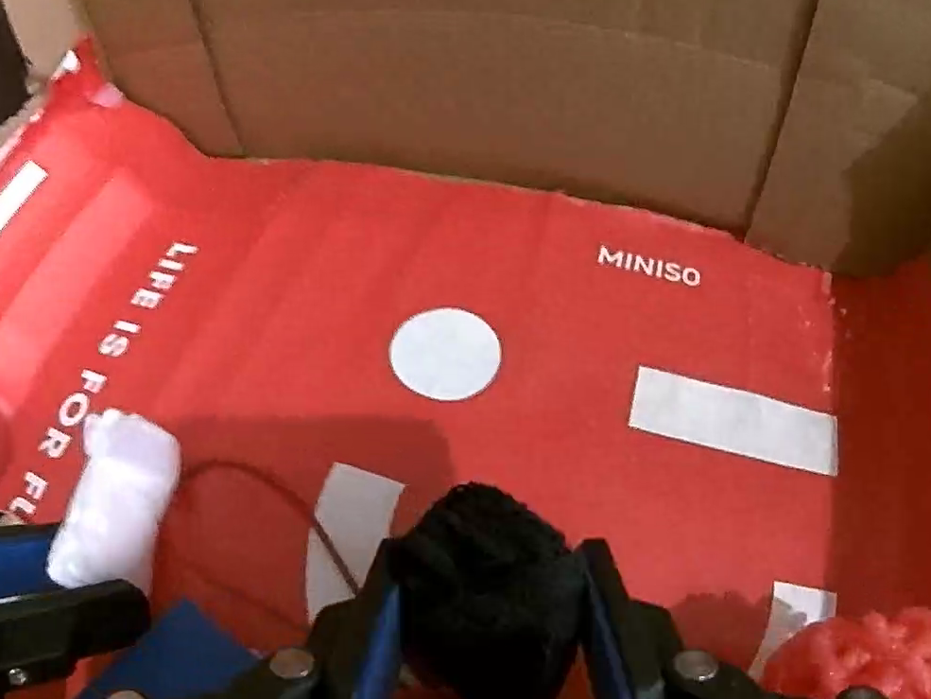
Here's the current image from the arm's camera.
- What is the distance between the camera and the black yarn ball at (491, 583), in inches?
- Somewhere near 3.8 inches.
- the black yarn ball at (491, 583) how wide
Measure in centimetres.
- Somewhere near 4.0 centimetres.
